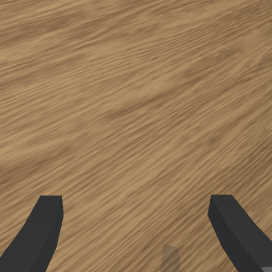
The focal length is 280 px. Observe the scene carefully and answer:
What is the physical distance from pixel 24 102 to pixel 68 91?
0.022 m

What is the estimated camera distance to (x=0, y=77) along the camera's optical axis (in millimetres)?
126

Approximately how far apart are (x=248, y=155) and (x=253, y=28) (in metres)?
0.099

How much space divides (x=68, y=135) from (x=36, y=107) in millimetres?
20

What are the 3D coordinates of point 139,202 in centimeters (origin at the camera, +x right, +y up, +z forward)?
(0.2, -3.6, 15.2)

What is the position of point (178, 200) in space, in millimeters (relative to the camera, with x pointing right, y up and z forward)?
(25, -38, 165)

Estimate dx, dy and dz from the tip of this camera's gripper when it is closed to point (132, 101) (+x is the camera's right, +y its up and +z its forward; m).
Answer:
(-0.002, 0.049, 0.040)

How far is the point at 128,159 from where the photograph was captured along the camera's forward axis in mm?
153

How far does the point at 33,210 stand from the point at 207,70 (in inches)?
5.57

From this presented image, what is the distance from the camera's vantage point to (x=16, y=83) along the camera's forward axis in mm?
129

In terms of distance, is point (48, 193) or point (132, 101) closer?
point (48, 193)

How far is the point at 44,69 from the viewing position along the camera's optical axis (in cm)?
13.7

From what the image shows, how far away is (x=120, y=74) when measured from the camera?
0.517 feet

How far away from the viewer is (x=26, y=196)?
0.409 feet

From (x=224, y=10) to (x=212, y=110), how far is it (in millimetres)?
77

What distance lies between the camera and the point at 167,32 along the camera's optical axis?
0.178 m

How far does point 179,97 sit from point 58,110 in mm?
76

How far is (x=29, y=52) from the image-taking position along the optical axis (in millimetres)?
134

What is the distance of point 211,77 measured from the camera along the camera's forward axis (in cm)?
19.1

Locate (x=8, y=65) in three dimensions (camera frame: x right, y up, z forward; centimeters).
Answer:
(-6.0, 3.3, 12.9)

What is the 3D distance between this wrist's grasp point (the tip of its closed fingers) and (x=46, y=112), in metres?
0.062
